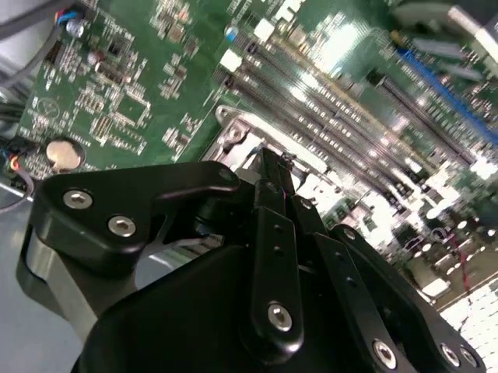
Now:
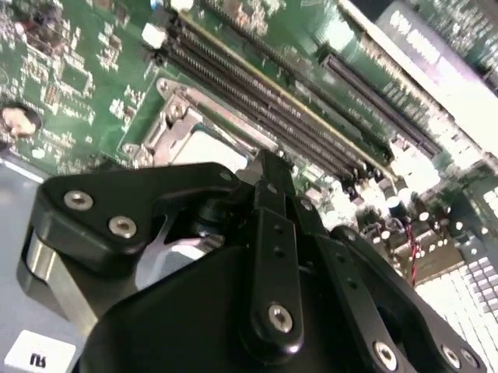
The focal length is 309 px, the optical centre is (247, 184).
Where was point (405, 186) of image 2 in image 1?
[442, 197]
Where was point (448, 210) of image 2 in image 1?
[477, 219]
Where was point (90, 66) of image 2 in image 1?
[150, 96]
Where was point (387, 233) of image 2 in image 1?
[428, 246]
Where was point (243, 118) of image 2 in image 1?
[298, 140]
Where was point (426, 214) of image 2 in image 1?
[464, 222]
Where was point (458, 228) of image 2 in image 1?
[490, 234]
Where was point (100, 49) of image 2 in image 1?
[164, 79]
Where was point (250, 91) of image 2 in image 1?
[308, 113]
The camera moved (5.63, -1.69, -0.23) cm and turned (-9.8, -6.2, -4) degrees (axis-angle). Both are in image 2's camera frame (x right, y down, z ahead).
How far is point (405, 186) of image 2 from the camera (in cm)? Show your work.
Same point in image 1: (442, 197)
Lens distortion: small
Without the rotation = (442, 197) rotated by (9.8, 6.2, 4) degrees = (494, 159)
Shift in x = 494 - 405 = 89 px
Pixels from centre = 494 - 247 = 247 px
Depth = (focal length * move right - pixels from centre * move ahead) / shift = (309 * 5.63 - 247 * (-0.23)) / 89 = (1739.67 - (-56.81)) / 89 = 1796.48 / 89 = 20.2 cm
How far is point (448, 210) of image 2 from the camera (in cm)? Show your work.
Same point in image 1: (477, 219)
Lens distortion: small
Without the rotation = (477, 219) rotated by (9.8, 6.2, 4) degrees = (530, 185)
Shift in x = 530 - 448 = 82 px
Pixels from centre = 530 - 247 = 283 px
Depth = (focal length * move right - pixels from centre * move ahead) / shift = (309 * 5.63 - 283 * (-0.23)) / 82 = (1739.67 - (-65.09)) / 82 = 1804.76 / 82 = 22.0 cm
